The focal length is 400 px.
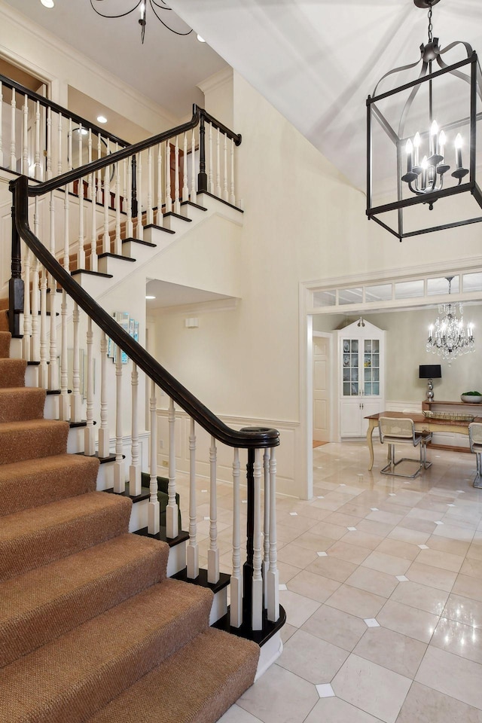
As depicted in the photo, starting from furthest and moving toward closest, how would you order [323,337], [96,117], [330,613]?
1. [323,337]
2. [96,117]
3. [330,613]

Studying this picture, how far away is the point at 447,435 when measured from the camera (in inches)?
309

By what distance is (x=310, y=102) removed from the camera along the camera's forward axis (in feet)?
8.68

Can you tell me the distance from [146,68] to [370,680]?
7460 millimetres

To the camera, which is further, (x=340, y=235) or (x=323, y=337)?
(x=323, y=337)

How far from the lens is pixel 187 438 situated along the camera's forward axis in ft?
18.8

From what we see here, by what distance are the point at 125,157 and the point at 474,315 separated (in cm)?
718

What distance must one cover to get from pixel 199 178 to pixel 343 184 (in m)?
1.57

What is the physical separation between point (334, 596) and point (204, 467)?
310cm

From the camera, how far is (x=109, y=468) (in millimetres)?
2271

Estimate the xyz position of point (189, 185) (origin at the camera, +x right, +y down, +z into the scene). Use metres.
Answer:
(-0.72, -2.44, 5.59)

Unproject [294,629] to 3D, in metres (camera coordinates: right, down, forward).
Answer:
(0.31, 1.56, 2.34)

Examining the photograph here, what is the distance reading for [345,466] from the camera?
20.7 ft

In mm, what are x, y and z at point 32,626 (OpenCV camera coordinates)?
(-739, 936, 1423)

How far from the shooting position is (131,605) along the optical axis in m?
1.73

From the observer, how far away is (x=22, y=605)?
4.72 ft

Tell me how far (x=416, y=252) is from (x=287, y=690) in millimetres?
3618

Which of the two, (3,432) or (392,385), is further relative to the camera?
(392,385)

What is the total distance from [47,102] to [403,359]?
767cm

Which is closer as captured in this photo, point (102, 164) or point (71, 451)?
point (71, 451)

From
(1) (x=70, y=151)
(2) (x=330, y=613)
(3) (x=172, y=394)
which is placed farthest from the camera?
(1) (x=70, y=151)

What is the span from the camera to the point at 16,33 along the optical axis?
16.5 feet

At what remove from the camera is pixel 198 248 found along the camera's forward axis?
443 cm
